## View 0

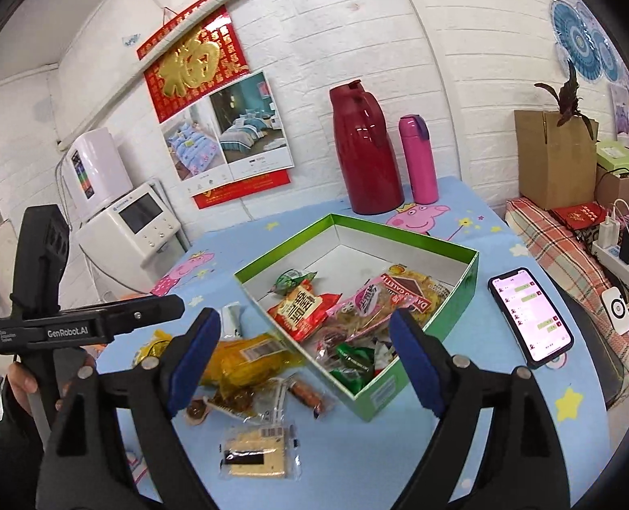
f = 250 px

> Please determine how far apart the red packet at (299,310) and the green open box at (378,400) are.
6.1 inches
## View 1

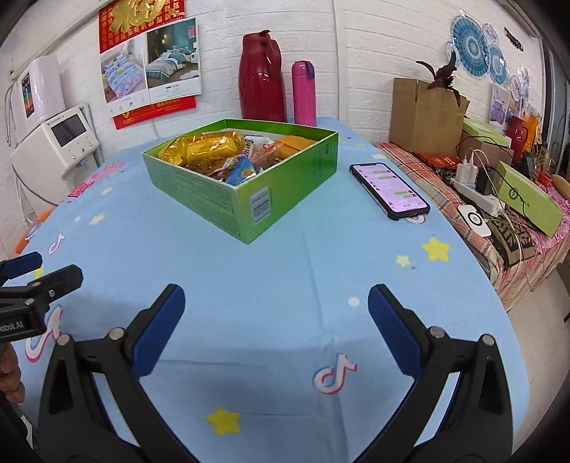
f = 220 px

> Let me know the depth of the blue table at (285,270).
8.0 inches
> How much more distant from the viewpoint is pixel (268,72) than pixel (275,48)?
2.5 inches
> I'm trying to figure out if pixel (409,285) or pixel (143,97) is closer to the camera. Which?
pixel (409,285)
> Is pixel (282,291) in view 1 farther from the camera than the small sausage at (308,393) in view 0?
no
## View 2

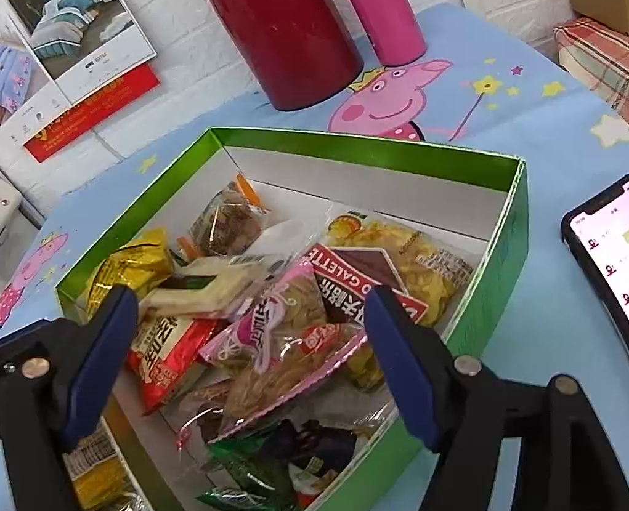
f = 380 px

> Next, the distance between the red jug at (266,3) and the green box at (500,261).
14.1 inches
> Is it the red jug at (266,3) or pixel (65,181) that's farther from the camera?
pixel (65,181)
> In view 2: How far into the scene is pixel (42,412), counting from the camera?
2.3 inches
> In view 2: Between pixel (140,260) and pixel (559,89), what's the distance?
13.8 inches
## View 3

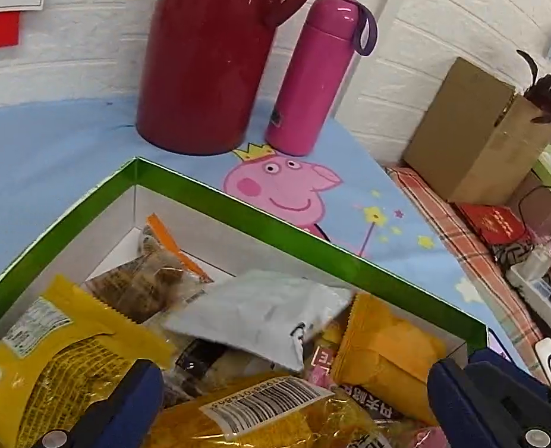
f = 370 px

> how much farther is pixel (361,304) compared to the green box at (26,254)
2.7 inches
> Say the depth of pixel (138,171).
9.7 inches
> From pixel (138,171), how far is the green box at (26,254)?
4.2 inches
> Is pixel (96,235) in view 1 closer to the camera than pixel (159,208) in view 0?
yes
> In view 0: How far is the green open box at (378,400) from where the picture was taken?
7.4 inches
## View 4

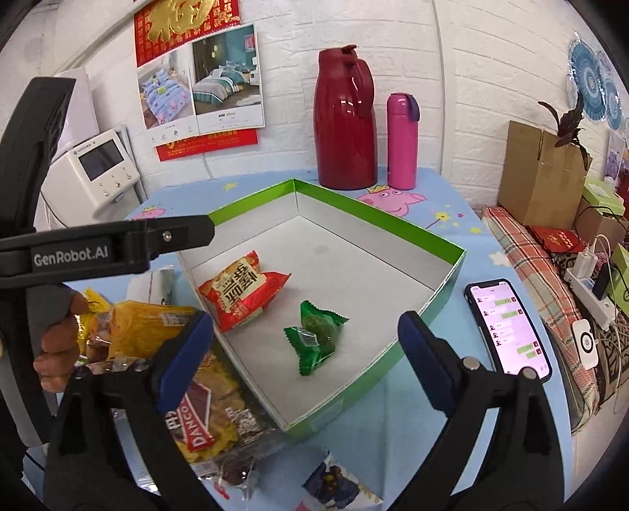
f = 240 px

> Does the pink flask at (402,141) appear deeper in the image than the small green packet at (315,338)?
yes
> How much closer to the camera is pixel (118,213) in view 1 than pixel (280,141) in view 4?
10.5 inches
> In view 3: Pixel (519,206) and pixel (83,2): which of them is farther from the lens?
pixel (519,206)
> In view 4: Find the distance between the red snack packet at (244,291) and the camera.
9.0 inches
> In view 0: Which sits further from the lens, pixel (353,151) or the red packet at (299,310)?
pixel (353,151)
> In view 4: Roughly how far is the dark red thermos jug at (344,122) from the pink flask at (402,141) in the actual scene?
4.6 inches
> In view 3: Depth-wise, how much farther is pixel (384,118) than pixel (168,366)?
19.8 inches
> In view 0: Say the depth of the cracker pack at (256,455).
7.1 inches
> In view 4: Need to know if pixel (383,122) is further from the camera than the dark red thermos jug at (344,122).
yes
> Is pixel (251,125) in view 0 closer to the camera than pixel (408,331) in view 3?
no
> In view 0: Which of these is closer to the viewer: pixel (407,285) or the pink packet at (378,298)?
the pink packet at (378,298)
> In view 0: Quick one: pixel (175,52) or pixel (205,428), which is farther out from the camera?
pixel (175,52)
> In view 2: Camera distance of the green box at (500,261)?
5.7 inches
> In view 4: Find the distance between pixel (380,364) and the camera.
5.5 inches
